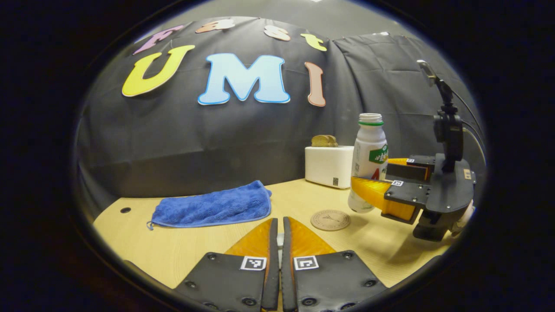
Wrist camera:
**Guess how far pixel (x=323, y=219) is from the lens.
(1) 0.292m
(2) 0.187m**
(1) 0.292m

**From the viewpoint of this shot, is pixel (x=254, y=209) under 0.28m away?
(1) Yes
(2) No**
(2) No

**camera to pixel (x=177, y=115) distance pls
(1) 1.311m
(2) 0.406m
(3) 0.226m
(4) 0.729m**
(2) 0.406m

**Not the pixel distance, the real one: how far is pixel (x=177, y=115) from pixel (x=351, y=211)?
(1) 0.324m
(2) 0.690m
(3) 3.137m
(4) 1.471m**
(2) 0.690m

